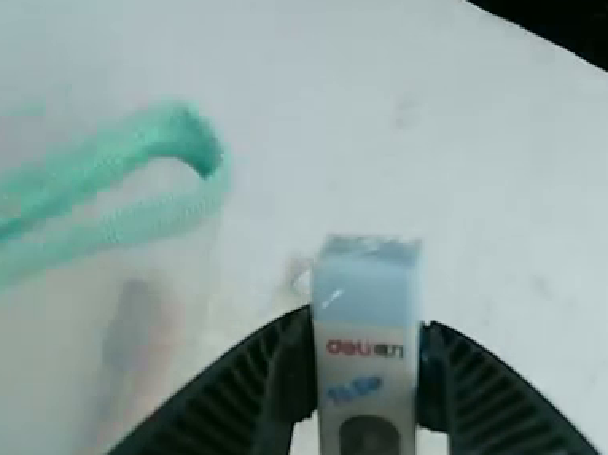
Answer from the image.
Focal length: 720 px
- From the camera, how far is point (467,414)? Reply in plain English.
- Point (467,414) is at a depth of 10.3 centimeters.
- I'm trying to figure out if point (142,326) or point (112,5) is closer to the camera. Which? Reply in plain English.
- Point (142,326) and point (112,5) differ in depth, and the closer of them is point (142,326).
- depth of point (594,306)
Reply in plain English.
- The scene depth at point (594,306) is 40.8 centimeters.
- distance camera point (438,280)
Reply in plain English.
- Point (438,280) sits 40.3 centimeters from the camera.
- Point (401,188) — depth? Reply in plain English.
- The range from the camera to point (401,188) is 42.3 centimeters.
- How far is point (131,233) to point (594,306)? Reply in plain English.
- The distance from point (131,233) to point (594,306) is 26.6 centimeters.
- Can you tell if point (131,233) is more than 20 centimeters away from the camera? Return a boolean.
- True
